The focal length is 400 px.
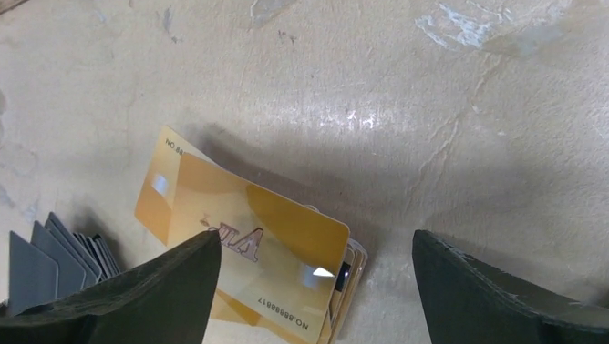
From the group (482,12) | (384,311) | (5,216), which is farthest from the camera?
(5,216)

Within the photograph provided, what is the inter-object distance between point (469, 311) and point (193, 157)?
0.418 feet

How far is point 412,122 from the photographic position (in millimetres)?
146

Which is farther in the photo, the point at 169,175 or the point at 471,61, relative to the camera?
the point at 169,175

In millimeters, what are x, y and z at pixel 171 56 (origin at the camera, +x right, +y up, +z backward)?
(-66, 58, -201)

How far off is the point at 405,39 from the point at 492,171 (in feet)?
0.186

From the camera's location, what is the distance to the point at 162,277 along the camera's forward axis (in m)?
0.095

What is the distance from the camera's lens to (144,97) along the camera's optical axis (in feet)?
0.707

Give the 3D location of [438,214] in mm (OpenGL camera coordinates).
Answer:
(50, -16, -146)

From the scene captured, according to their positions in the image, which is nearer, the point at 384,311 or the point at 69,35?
the point at 384,311

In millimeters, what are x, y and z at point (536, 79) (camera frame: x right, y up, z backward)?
(75, 30, -124)

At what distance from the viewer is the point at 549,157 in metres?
0.125

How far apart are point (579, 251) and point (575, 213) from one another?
0.013 metres

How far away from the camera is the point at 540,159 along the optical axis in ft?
0.416

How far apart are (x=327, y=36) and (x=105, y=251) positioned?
7.33 inches

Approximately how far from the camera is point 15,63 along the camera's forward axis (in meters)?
0.273

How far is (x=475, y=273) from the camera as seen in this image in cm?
9.6

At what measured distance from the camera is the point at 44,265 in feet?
0.828

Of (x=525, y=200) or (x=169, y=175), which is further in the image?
(x=169, y=175)

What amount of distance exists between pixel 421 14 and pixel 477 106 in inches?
1.52

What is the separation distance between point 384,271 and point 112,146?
0.563 feet

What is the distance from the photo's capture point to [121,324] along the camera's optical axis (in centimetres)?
7.6

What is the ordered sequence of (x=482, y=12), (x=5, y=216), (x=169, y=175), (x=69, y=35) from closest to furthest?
(x=482, y=12) < (x=169, y=175) < (x=69, y=35) < (x=5, y=216)
